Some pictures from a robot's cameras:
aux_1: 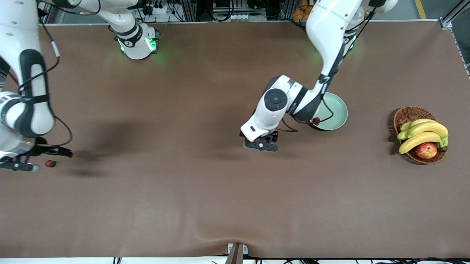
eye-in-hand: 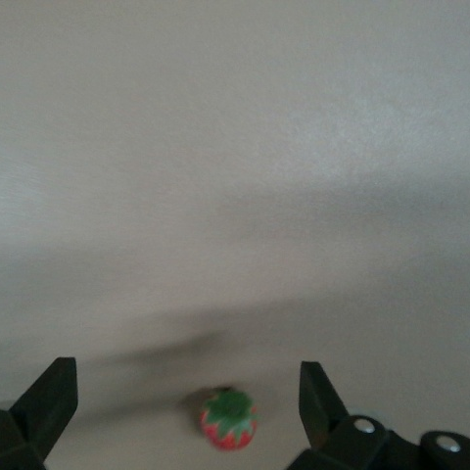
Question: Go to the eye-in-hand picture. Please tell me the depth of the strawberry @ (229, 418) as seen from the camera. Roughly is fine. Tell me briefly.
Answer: It's 0.20 metres away.

